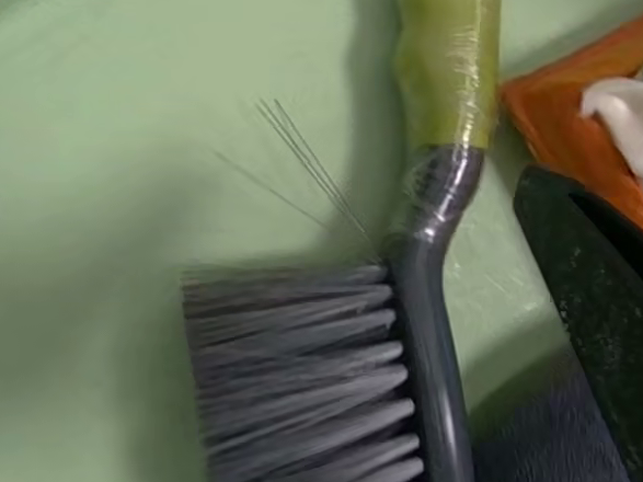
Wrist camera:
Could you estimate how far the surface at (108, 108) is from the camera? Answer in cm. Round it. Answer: 21 cm
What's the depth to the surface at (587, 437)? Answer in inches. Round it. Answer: 8 in
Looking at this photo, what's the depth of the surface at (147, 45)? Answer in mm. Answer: 212 mm
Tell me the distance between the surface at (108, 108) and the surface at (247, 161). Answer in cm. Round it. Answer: 5 cm
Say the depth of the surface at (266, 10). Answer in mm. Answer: 220 mm
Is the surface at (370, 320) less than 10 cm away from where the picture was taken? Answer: No
